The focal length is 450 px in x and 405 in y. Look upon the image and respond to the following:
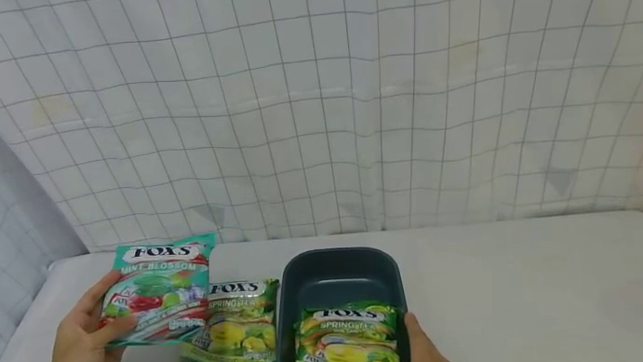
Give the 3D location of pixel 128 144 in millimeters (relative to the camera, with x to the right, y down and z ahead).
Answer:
(-291, -60, 647)

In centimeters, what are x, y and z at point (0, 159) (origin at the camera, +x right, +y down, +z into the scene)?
(-50.0, -3.7, 65.8)

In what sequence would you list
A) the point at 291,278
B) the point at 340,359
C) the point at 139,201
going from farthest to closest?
the point at 139,201 > the point at 291,278 > the point at 340,359

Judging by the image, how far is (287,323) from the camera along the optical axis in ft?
2.05

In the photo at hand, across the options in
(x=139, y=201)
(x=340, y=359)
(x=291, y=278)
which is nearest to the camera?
(x=340, y=359)

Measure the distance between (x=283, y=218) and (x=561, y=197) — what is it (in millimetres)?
457

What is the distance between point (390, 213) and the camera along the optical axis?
769 millimetres

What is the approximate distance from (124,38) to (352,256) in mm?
450

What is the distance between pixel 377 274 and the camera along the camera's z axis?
0.67m

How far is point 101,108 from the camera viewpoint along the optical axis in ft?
1.98

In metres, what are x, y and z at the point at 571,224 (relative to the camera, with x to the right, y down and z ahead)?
(0.401, 0.075, 0.763)

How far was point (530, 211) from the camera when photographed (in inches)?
30.84

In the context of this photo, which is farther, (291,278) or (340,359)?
(291,278)

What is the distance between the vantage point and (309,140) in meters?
0.67

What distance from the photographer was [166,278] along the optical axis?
21.83 inches

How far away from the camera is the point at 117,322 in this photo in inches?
20.20

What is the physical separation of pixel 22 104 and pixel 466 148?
643 millimetres

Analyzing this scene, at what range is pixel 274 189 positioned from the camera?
72.2 centimetres

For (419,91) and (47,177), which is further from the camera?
(47,177)

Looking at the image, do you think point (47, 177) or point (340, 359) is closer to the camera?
point (340, 359)

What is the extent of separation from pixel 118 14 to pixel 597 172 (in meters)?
0.75

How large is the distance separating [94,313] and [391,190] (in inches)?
18.18

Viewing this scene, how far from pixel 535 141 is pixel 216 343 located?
22.40 inches
